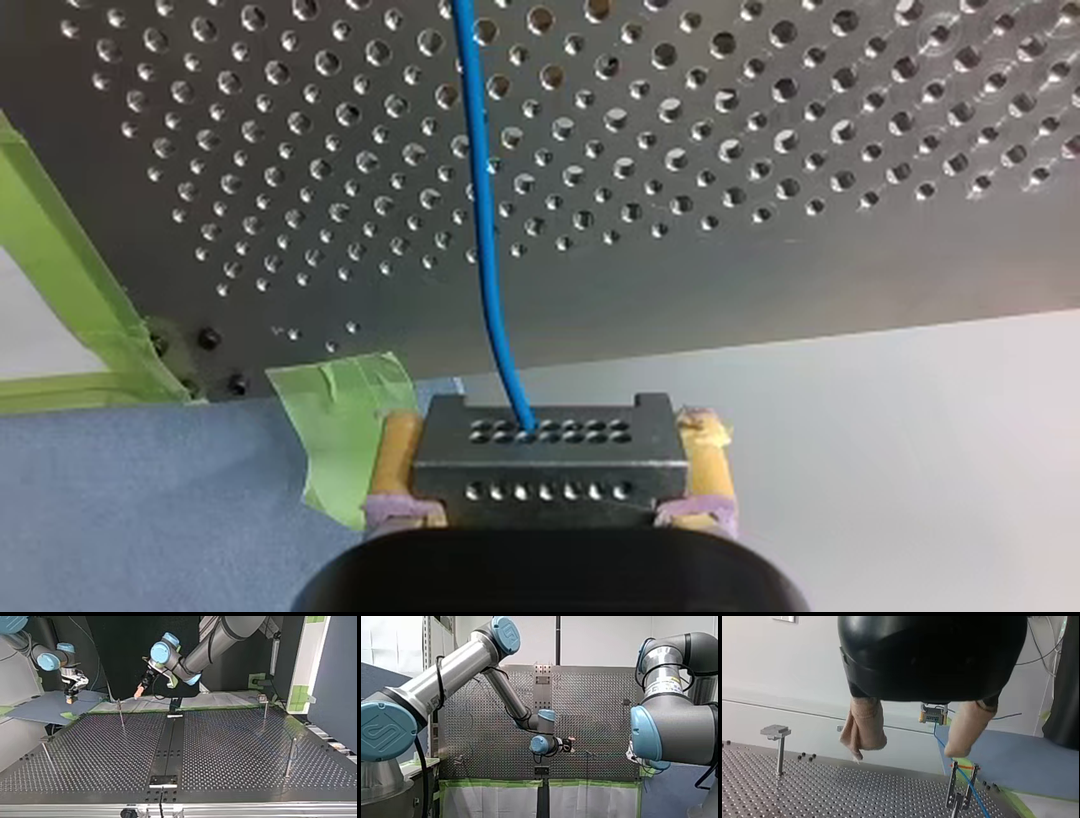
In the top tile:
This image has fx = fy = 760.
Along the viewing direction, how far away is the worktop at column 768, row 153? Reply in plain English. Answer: The worktop at column 768, row 153 lies at roughly 11.3 inches from the camera.
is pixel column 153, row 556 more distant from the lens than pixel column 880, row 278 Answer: yes
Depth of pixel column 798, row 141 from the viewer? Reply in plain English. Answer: The z-distance from the camera to pixel column 798, row 141 is 11.2 inches.
